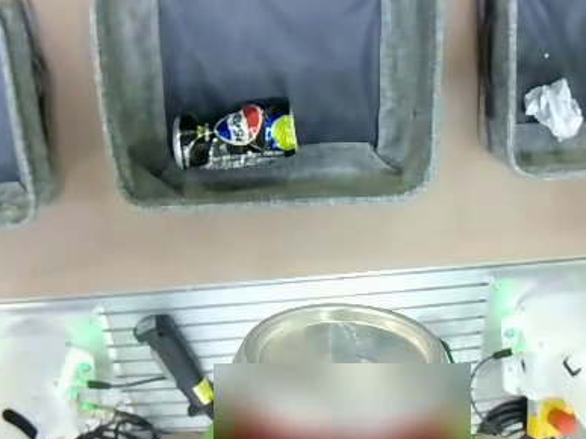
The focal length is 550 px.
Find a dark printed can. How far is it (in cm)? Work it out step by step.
Position in the image: (258, 133)
Endpoints: (172, 148), (295, 127)
Apparent size = sqrt((295 - 172)^2 + (148 - 127)^2) = 125 px
True size: about 11.1 cm
Distance from the camera = focal length * true size / apparent size = 550 * 11.1 / 125 = 48.8 cm
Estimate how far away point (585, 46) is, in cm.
49.8
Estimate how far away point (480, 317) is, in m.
0.829
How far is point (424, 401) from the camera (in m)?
0.106
